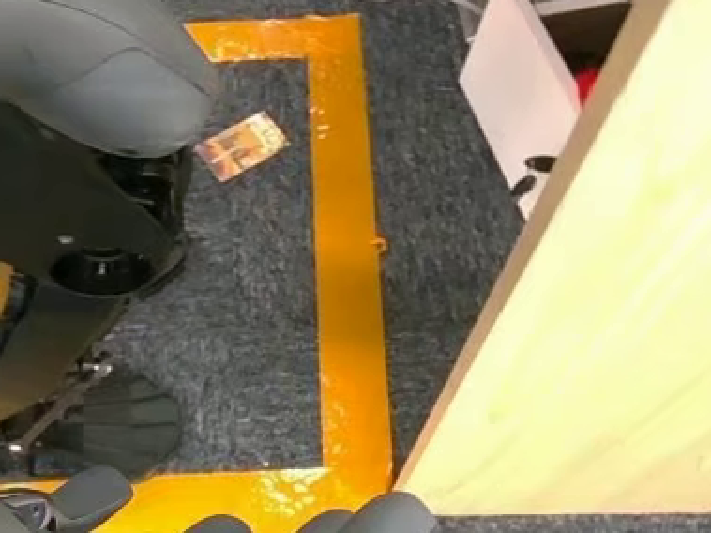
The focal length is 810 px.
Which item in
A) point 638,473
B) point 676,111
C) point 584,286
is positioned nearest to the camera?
point 676,111

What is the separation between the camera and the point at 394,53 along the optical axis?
0.986 m

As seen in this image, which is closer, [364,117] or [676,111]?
[676,111]

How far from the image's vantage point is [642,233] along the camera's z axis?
30.6 centimetres

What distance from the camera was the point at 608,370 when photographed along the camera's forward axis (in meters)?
0.426

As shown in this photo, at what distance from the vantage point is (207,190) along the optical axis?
2.836ft

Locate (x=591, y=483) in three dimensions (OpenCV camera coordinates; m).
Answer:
(0.173, 0.164, 0.636)

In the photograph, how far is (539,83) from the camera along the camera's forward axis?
803mm

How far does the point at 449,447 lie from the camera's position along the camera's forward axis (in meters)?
0.537

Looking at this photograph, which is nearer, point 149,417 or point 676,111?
point 676,111

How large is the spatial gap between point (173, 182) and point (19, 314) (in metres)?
0.143

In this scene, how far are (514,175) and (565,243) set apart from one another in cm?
58.8

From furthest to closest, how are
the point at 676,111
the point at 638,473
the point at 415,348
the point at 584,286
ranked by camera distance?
1. the point at 415,348
2. the point at 638,473
3. the point at 584,286
4. the point at 676,111

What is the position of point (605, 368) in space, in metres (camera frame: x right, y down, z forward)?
(0.120, 0.051, 0.422)

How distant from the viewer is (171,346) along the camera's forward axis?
2.528 feet

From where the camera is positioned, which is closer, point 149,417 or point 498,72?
point 149,417

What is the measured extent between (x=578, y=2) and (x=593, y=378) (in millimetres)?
533

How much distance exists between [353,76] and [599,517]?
53.8 cm

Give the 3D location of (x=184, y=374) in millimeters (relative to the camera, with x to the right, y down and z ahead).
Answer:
(-165, 104, 759)

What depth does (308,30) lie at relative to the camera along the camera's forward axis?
0.992m

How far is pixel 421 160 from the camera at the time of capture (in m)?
0.915

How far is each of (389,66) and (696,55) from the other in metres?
0.772

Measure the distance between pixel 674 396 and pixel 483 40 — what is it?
529mm
